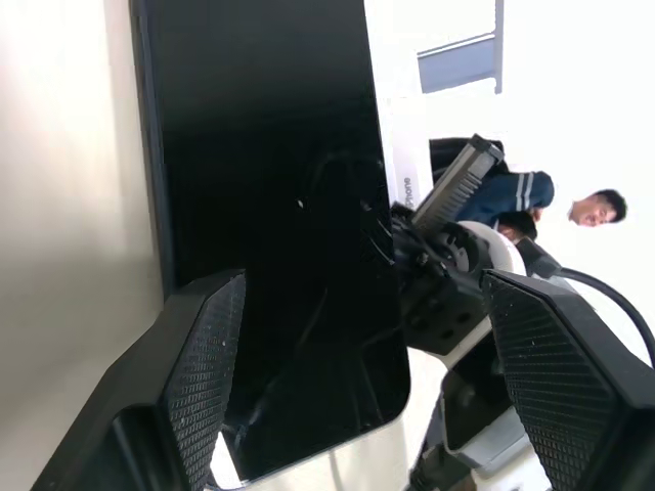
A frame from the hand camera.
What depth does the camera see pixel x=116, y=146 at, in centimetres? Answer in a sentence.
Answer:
In camera coordinates, pixel x=116, y=146 has a depth of 9.7 centimetres.
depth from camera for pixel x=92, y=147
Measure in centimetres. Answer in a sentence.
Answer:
Relative to the camera, pixel x=92, y=147 sits at a depth of 9.3 centimetres.
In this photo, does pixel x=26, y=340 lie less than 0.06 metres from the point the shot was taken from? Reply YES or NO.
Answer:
NO
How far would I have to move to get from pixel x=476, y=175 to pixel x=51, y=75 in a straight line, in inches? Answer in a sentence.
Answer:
Pixel x=51, y=75 lies at a distance from pixel x=476, y=175 of about 5.4 inches.
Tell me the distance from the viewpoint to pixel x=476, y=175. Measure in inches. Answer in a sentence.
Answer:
Along the camera's viewing axis, pixel x=476, y=175 is 6.2 inches out.
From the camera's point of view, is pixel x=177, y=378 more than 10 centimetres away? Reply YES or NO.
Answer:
NO
